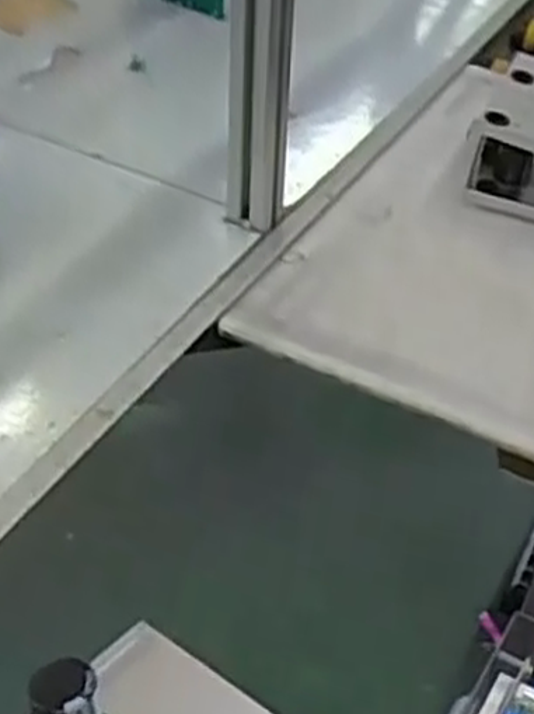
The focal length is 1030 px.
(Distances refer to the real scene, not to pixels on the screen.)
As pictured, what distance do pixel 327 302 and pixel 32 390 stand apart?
26.0cm

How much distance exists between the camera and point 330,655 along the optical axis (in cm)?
62.9

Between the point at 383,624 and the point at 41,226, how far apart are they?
48.5 cm

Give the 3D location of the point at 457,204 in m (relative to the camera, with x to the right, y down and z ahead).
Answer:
(0.190, -0.149, 1.046)

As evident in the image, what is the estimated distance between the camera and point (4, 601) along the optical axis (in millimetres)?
648

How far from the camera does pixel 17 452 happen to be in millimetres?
762

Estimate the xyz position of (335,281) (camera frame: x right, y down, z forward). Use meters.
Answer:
(0.062, -0.065, 0.934)

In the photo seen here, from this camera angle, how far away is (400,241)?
38.99 inches

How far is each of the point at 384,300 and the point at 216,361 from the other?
0.177 meters

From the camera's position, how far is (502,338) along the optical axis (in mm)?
885

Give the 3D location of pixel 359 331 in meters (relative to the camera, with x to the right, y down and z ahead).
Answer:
(0.078, -0.020, 0.876)

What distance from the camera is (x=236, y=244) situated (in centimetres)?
98.0

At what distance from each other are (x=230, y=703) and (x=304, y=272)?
0.453 m

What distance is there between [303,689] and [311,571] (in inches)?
3.63

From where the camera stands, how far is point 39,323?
0.857 metres

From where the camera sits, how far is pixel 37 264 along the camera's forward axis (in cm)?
90.2

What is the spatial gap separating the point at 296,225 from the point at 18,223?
9.55 inches

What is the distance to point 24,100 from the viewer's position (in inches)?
44.64
